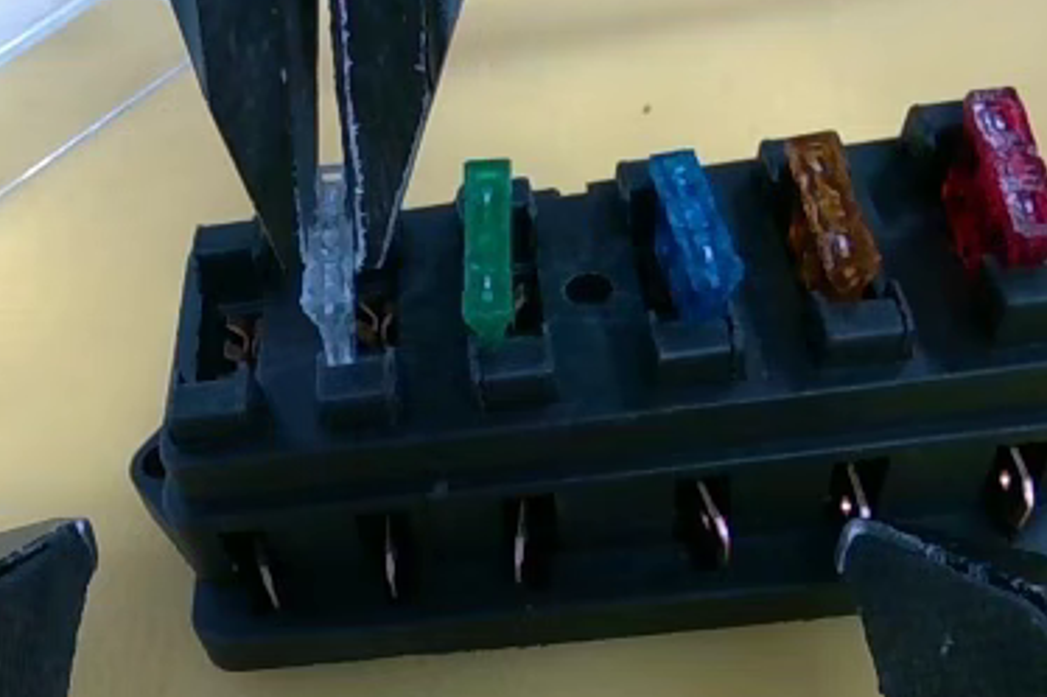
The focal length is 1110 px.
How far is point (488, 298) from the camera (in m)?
0.105
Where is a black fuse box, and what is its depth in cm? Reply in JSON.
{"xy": [622, 468], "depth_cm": 10.9}
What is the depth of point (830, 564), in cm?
11.4
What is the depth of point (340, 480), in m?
0.111
